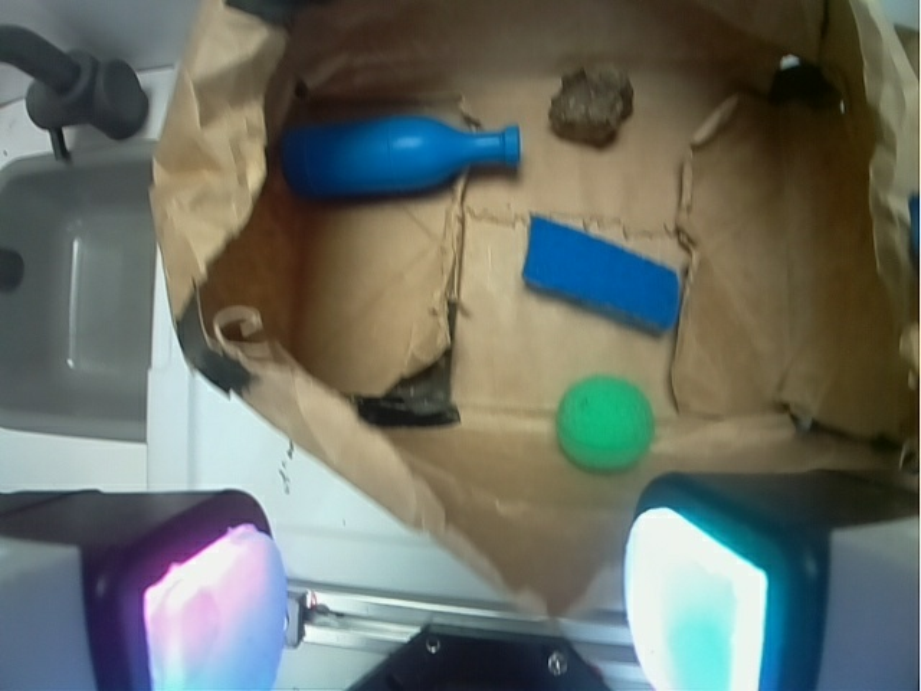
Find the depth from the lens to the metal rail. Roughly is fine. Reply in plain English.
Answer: 237 millimeters or so.
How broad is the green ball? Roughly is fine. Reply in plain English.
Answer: Best guess: 40 millimeters.
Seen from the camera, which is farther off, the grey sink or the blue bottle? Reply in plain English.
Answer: It's the grey sink.
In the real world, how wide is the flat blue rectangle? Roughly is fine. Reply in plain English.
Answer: It measures about 30 millimeters.
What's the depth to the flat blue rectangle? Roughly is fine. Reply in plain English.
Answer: About 206 millimeters.
